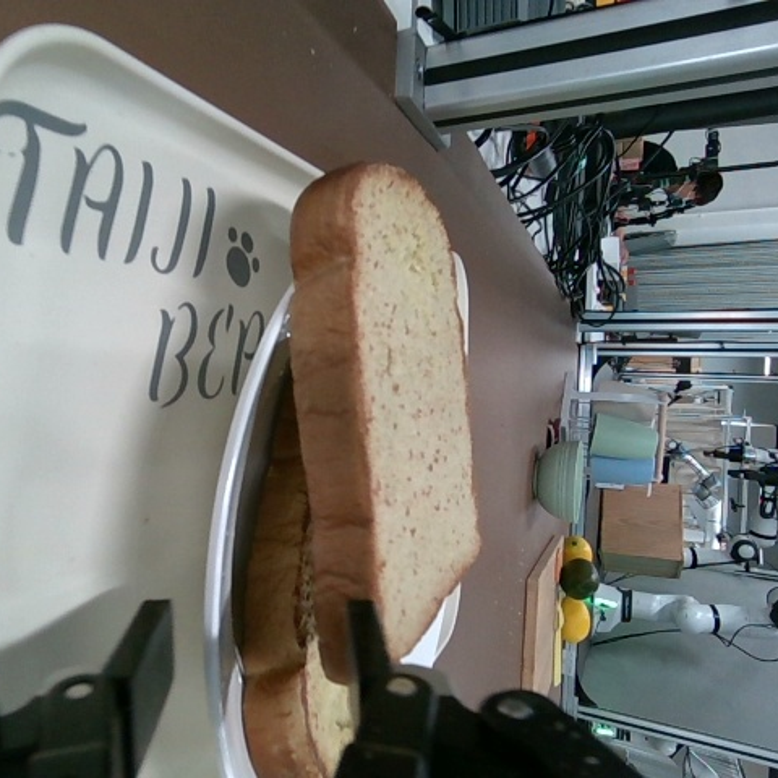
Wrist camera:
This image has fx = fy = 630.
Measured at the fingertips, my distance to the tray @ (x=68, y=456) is 0.067m.
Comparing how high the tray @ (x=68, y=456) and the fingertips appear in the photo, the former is higher.
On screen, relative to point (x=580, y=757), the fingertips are higher.
